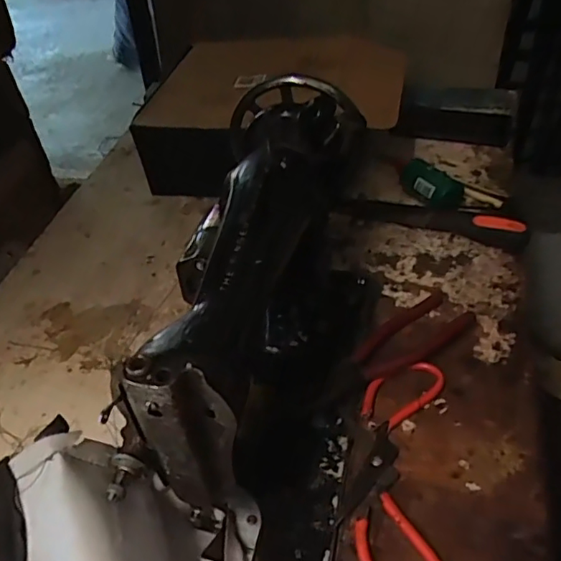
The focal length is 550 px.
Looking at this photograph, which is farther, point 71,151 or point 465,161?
point 71,151

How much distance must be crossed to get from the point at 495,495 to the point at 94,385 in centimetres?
36.4

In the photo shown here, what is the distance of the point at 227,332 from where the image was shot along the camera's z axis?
525mm

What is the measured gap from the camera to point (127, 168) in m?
0.79

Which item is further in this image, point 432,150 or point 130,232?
point 432,150

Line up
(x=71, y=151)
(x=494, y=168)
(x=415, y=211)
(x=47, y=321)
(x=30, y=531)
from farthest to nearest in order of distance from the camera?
(x=71, y=151) → (x=494, y=168) → (x=415, y=211) → (x=47, y=321) → (x=30, y=531)

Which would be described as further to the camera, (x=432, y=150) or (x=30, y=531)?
(x=432, y=150)

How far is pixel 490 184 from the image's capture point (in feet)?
2.34

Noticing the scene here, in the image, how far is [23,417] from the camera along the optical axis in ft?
1.67

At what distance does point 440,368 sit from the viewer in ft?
1.67

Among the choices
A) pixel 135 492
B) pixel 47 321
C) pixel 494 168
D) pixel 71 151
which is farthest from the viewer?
pixel 71 151

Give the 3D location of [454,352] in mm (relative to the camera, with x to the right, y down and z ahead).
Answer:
(163, 67, 522)

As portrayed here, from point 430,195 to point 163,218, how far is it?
0.33 m

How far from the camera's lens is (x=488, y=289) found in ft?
1.91

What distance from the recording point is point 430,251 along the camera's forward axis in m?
0.63

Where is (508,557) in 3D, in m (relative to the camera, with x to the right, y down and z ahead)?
(0.157, 0.192, 0.386)

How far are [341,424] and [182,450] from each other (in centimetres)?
18.6

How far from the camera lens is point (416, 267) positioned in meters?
0.61

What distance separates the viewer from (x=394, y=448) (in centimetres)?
46.1

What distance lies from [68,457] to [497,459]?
0.32 m

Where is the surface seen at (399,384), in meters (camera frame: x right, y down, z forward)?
(0.107, 0.093, 0.498)

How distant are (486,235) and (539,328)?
86.5cm

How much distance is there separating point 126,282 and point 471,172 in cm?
46.1
